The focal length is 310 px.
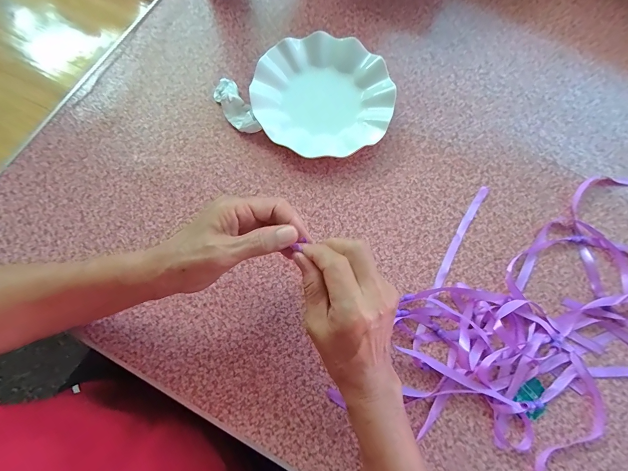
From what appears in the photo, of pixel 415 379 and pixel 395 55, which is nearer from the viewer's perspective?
pixel 415 379

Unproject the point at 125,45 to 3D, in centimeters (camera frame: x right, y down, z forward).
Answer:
(-26.8, -27.1, 43.8)

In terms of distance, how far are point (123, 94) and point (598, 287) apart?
654 mm

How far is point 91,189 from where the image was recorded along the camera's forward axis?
1.254ft

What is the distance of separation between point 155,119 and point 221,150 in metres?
0.104

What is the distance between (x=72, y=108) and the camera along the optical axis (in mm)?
411

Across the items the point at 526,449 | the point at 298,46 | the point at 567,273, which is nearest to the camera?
the point at 526,449

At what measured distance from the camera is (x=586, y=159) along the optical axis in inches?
16.19

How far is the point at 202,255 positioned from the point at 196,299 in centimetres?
13.3

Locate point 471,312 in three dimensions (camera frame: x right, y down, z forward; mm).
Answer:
(179, 88, 350)

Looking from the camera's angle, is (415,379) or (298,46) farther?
(298,46)

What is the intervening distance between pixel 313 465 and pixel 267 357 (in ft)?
0.372

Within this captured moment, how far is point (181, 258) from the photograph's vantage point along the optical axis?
244mm

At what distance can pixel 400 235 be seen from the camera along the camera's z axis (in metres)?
0.380

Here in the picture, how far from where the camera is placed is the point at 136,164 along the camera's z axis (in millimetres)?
393

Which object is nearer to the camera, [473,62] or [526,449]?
[526,449]

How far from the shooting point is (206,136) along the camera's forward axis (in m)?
0.405

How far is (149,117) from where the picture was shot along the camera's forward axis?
1.356 feet

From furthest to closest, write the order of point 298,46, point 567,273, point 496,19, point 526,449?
1. point 496,19
2. point 298,46
3. point 567,273
4. point 526,449

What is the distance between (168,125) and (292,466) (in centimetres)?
42.8

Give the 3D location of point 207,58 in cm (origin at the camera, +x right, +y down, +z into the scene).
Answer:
(-15.1, -25.2, 43.8)

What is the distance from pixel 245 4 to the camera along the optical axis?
0.463m

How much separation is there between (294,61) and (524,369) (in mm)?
470
